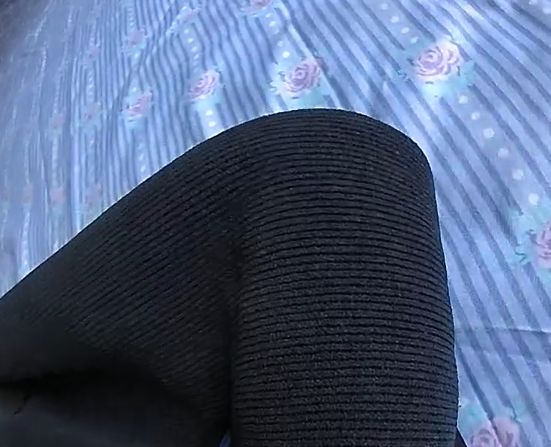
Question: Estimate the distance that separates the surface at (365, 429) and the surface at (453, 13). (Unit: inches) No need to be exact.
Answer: 7 in.

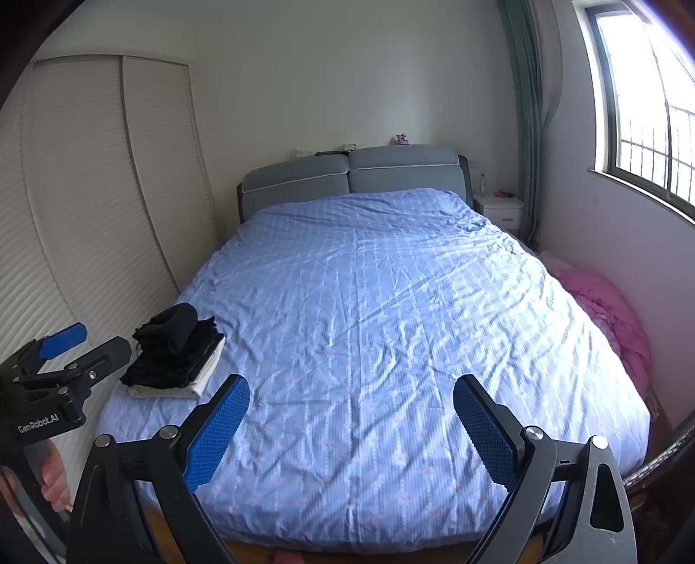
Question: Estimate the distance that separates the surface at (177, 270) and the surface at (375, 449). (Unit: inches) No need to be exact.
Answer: 82 in.

